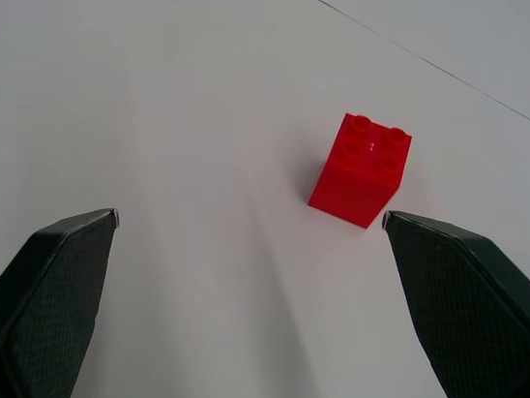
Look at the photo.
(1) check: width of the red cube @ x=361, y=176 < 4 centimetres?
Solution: Yep
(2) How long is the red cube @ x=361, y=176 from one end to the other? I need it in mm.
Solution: 44 millimetres
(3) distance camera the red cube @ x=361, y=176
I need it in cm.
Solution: 15.4 centimetres
